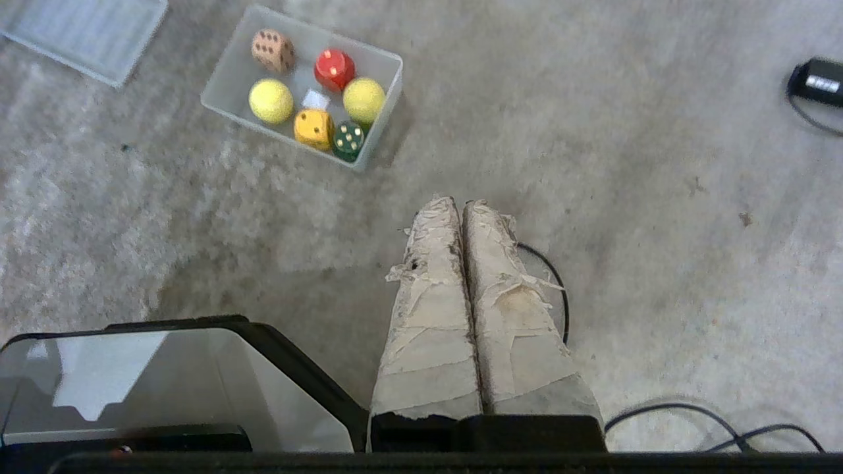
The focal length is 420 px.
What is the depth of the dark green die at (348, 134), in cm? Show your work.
Real size ≈ 5.7 cm
Endpoints: (339, 157), (354, 122)
Size in pixels = √((354 − 339)² + (157 − 122)²) = 38 px
Depth = focal length × real size ÷ size in pixels = 420 × 5.7 ÷ 38 = 63.0 cm
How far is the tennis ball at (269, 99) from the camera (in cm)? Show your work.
Real size ≈ 6.9 cm
Endpoints: (254, 84), (287, 117)
Size in pixels = √((287 − 254)² + (117 − 84)²) = 47 px
Depth = focal length × real size ÷ size in pixels = 420 × 6.9 ÷ 47 = 61.7 cm
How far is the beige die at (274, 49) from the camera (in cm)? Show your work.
Real size ≈ 5.7 cm
Endpoints: (265, 67), (282, 35)
Size in pixels = √((282 − 265)² + (67 − 35)²) = 36 px
Depth = focal length × real size ÷ size in pixels = 420 × 5.7 ÷ 36 = 66.5 cm
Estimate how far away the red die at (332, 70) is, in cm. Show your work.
Real size ≈ 6.1 cm
Endpoints: (320, 84), (347, 54)
Size in pixels = √((347 − 320)² + (84 − 54)²) = 40 px
Depth = focal length × real size ÷ size in pixels = 420 × 6.1 ÷ 40 = 64.0 cm
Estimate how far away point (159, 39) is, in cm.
73.9
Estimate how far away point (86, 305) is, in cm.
68.5
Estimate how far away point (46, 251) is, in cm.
70.3
